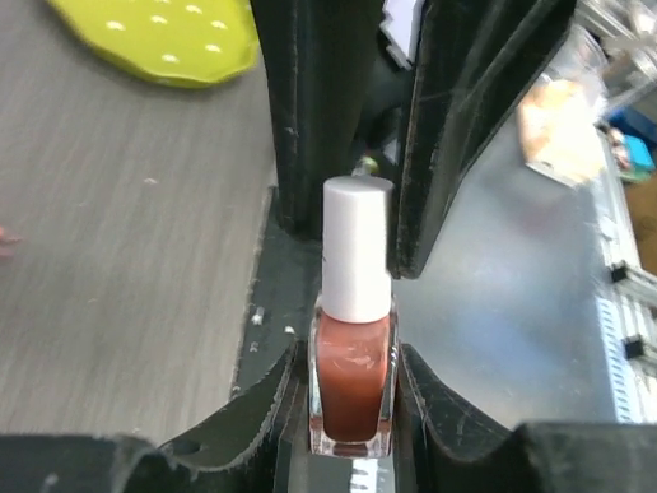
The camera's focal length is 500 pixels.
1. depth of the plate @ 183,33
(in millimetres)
approximately 464 millimetres
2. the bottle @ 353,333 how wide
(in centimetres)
approximately 1.9 centimetres
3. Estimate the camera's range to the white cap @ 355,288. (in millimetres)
approximately 109 millimetres
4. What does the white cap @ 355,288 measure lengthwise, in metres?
approximately 0.032 metres
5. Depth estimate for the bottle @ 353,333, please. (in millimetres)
approximately 110 millimetres
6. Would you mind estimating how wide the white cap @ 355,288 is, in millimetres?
approximately 14 millimetres
